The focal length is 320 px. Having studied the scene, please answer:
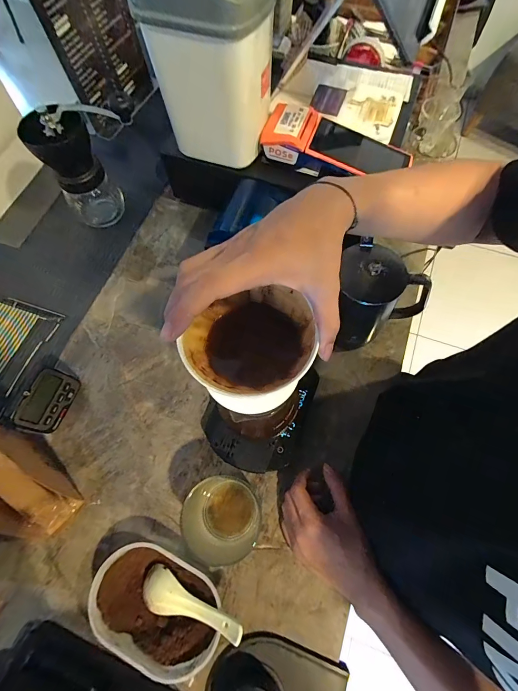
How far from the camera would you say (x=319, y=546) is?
34.1cm

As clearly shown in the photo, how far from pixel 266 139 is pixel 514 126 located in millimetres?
1937

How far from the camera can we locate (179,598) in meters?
0.340

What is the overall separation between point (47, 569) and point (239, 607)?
0.240 metres

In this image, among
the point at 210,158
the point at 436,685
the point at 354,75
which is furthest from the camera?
the point at 354,75

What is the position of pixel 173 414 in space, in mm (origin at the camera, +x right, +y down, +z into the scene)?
(-122, 100, 457)

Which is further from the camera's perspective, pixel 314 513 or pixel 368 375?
pixel 368 375

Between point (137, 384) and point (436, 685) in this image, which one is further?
point (137, 384)

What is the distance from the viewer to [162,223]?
1.935ft

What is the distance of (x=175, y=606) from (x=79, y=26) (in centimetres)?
89.1

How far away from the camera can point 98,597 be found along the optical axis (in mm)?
351

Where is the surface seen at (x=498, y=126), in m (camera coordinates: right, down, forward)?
(1.250, -1.141, 1.665)

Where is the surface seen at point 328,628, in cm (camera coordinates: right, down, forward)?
(8.1, 32.6, 35.7)

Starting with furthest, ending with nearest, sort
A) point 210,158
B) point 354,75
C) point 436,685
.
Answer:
point 354,75
point 210,158
point 436,685

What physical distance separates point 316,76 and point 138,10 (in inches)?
13.79

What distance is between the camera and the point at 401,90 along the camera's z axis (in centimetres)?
53.5

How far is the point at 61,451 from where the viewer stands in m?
0.443

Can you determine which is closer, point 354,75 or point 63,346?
point 63,346

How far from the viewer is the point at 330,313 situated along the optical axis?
0.820 feet

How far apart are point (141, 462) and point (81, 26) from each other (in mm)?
742

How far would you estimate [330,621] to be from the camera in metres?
0.361

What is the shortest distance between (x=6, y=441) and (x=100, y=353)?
6.52 inches

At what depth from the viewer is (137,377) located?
480 mm
